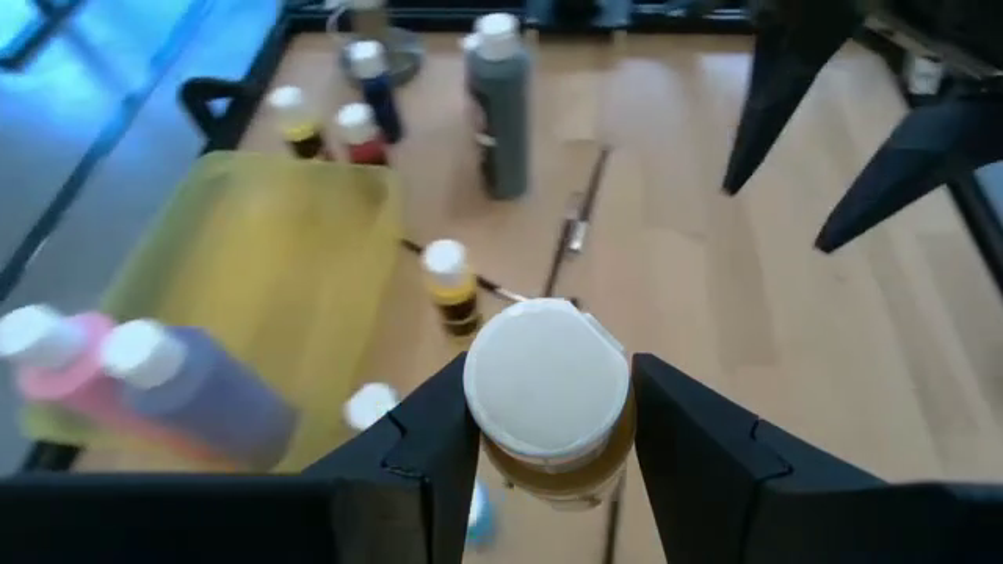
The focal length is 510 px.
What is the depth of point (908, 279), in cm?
42.3
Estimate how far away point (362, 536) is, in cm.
4.2
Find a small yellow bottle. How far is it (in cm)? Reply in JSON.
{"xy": [450, 276], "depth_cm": 33.5}
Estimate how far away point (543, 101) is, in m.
0.564
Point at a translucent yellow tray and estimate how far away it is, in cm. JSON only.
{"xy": [259, 265], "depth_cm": 45.9}
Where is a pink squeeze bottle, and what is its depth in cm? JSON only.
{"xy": [50, 342], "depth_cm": 24.4}
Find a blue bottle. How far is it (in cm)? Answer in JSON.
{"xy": [367, 57], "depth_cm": 46.1}
